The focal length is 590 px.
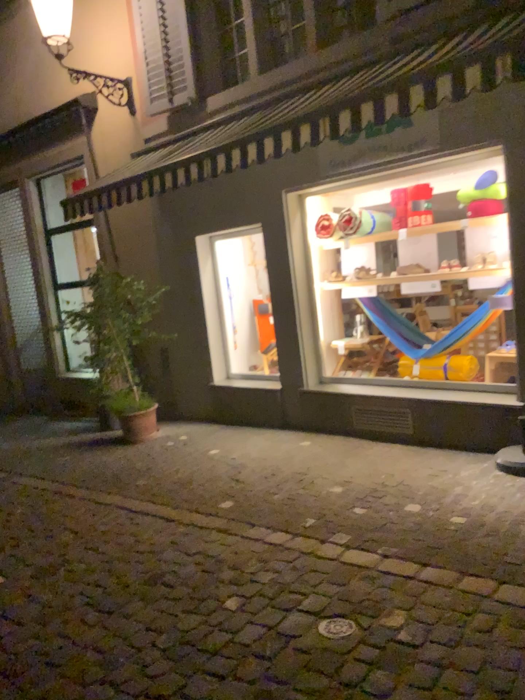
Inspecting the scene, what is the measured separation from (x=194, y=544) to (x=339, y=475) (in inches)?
52.5

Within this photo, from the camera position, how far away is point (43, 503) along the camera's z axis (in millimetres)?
4941

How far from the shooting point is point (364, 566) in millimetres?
3203

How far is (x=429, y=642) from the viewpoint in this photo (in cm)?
250

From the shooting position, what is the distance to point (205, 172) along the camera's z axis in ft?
15.8

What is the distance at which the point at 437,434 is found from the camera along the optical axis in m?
4.97

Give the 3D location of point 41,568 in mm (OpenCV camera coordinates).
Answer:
(-1395, 1435, 3715)

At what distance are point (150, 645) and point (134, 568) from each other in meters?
0.85

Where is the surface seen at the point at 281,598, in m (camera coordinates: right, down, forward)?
(0.10, 1.30, 2.98)

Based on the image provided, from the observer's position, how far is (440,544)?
3.31 m

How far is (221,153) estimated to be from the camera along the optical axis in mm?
4602

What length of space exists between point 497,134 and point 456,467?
2.49 meters

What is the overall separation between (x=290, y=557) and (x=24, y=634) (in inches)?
57.0

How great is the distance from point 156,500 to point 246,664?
229 centimetres

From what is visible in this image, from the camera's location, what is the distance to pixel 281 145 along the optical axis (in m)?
4.15

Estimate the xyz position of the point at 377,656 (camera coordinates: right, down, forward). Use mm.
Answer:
(487, 1315, 2457)

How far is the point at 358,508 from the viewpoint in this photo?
3.93 metres
